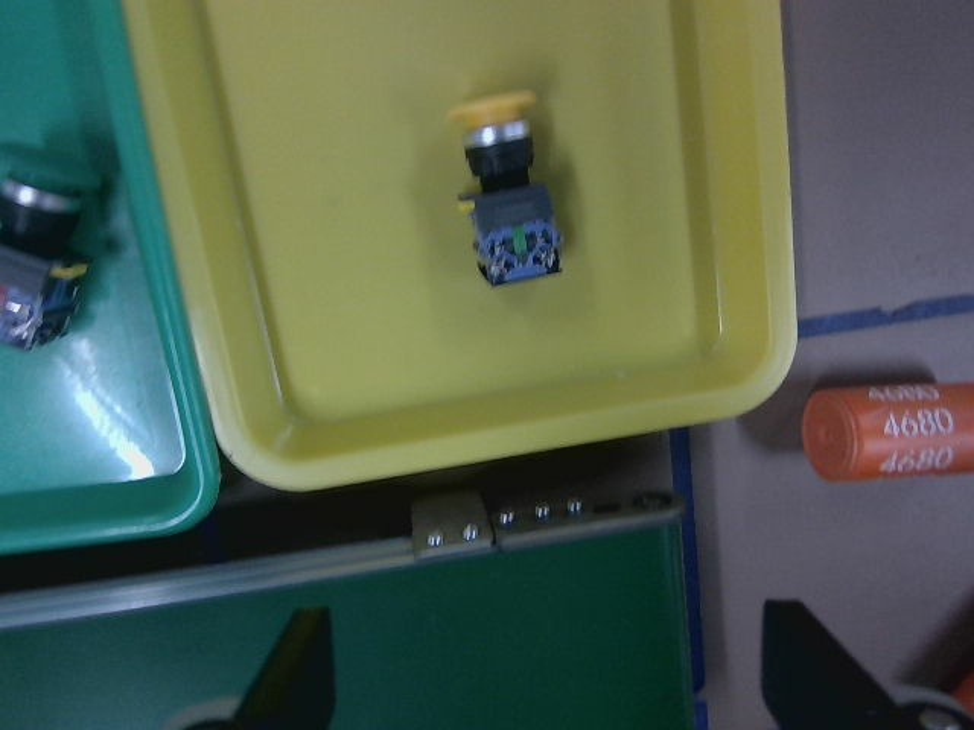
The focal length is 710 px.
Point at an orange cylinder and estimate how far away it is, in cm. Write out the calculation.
Location: (874, 432)
Edges: (886, 387), (891, 476)
Span in the image = √((891 - 886)² + (476 - 387)²) = 89 px
Physical span ≈ 4.1 cm
Depth = focal length × physical span / span in the image = 710 × 4.1 / 89 = 32.7 cm
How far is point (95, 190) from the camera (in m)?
0.298
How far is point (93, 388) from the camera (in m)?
0.319
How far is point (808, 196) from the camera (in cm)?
33.7
